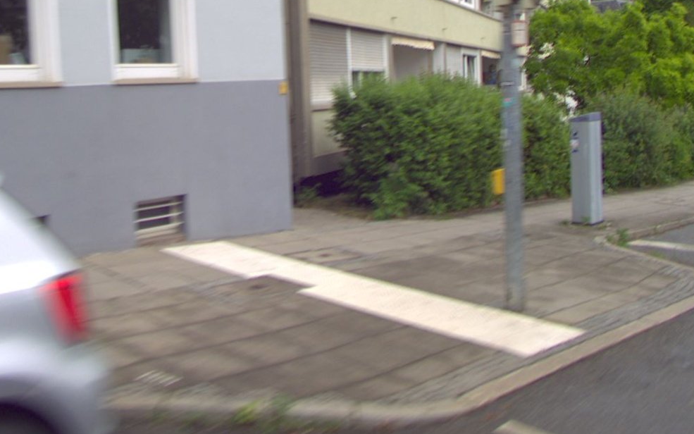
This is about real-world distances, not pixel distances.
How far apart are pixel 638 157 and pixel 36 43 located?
48.6ft

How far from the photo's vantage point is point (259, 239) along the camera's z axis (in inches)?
345

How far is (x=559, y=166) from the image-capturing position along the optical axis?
1520 centimetres

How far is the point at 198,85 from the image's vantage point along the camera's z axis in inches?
324

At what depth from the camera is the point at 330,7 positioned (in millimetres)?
13123

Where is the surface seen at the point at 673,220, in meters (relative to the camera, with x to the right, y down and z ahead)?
(5.32, 0.00, 12.70)

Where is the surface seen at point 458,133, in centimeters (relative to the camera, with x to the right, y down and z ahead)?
(177, -132, 1169)

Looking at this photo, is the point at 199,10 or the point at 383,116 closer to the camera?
the point at 199,10

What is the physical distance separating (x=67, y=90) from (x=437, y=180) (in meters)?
6.37

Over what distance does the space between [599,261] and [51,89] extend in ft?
20.4

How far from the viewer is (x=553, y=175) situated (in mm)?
14920

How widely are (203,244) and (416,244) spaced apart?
271 cm

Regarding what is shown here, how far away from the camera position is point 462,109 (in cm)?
1189

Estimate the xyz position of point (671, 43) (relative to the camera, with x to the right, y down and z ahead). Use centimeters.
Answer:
(1107, -585, 2583)

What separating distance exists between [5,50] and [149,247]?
8.65 feet

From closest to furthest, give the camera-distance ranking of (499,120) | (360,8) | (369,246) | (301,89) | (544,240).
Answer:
(369,246), (544,240), (301,89), (499,120), (360,8)

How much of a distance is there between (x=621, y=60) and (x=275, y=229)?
20.3 meters

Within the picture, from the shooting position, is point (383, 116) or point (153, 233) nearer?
point (153, 233)

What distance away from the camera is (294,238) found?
29.4 feet

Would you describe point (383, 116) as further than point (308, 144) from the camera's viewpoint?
No

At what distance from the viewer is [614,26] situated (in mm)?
27838

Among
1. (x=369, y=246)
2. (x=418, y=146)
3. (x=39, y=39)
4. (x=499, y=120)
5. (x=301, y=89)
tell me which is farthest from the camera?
(x=499, y=120)

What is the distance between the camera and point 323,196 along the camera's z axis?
13.9 metres
